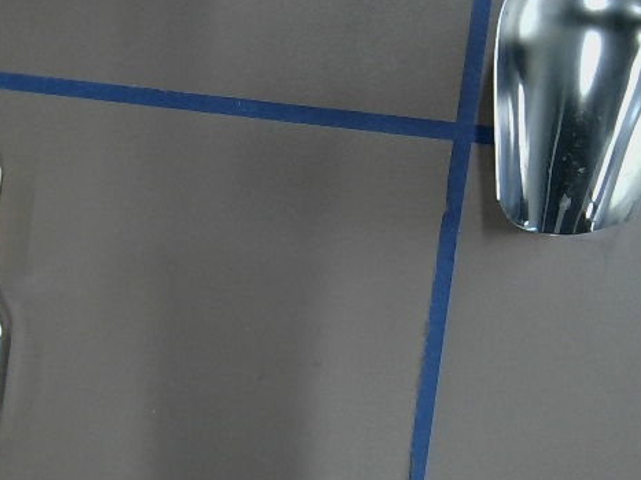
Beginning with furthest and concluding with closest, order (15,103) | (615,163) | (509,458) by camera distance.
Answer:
(15,103) > (509,458) > (615,163)

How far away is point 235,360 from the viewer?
35.6 cm

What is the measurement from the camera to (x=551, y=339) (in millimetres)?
345

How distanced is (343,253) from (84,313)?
0.15 m

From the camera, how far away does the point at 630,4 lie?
0.31 meters

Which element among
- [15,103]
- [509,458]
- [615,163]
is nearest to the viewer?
[615,163]

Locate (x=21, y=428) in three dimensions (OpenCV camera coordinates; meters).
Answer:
(-0.175, 0.110, 0.362)

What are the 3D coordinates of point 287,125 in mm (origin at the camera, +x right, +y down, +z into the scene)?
(-19, -64, 358)

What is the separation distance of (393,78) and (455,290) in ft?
0.40

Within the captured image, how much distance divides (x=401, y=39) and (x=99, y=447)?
0.944 feet

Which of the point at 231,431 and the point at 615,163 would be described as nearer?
the point at 615,163

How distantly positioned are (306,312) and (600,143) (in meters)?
0.17

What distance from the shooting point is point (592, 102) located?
1.044 feet

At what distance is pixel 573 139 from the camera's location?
0.32 m

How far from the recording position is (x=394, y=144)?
0.35m

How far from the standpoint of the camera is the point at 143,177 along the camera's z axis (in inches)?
14.25

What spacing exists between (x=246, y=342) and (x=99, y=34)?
0.643 feet

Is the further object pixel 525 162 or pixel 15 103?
pixel 15 103

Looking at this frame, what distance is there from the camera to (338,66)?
0.36 m

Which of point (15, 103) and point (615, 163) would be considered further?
point (15, 103)

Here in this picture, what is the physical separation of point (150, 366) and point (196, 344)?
0.099 feet

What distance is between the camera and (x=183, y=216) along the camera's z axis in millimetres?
360

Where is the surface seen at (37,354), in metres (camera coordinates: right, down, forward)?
(-0.165, 0.067, 0.363)
